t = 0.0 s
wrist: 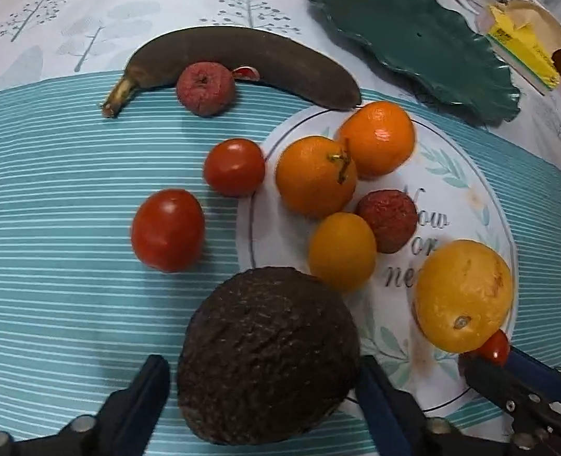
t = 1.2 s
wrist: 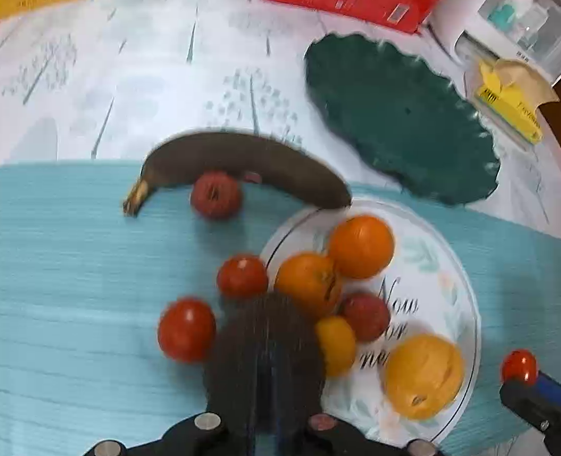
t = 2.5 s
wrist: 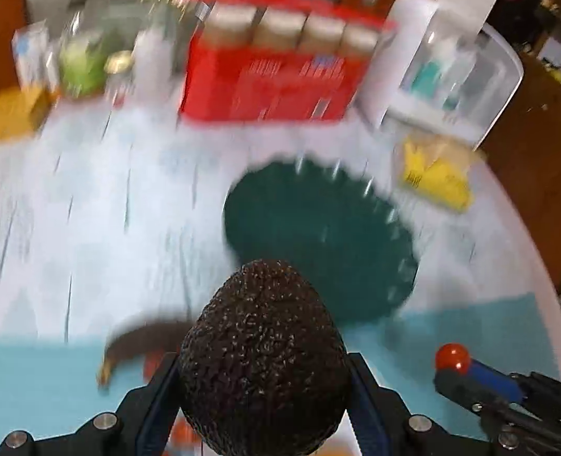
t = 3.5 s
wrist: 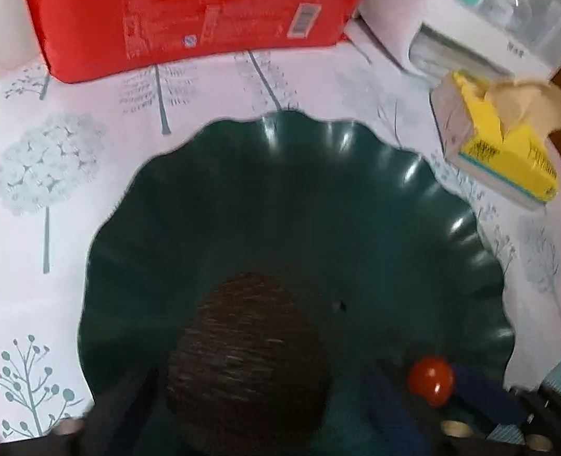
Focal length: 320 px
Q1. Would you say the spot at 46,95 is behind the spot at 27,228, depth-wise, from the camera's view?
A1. yes

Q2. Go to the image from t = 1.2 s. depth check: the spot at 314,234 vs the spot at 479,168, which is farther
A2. the spot at 479,168

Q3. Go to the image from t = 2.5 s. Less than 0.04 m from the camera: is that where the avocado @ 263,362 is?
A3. no

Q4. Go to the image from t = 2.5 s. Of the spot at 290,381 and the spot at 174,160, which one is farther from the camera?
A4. the spot at 174,160

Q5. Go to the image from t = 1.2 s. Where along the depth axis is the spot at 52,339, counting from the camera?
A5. roughly 0.148 m

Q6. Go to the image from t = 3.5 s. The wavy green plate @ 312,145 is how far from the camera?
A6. roughly 0.193 m

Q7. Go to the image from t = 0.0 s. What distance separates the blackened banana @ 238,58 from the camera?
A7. roughly 0.166 m

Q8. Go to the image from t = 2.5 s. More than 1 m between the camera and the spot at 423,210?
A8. no

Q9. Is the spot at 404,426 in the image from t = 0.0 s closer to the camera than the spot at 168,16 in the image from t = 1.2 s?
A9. yes

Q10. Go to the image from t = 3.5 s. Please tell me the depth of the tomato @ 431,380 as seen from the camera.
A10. roughly 0.132 m

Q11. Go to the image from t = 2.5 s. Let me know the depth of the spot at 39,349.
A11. roughly 0.220 m

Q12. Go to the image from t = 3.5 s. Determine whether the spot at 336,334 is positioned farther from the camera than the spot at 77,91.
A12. no

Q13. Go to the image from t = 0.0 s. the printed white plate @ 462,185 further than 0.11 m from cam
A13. yes

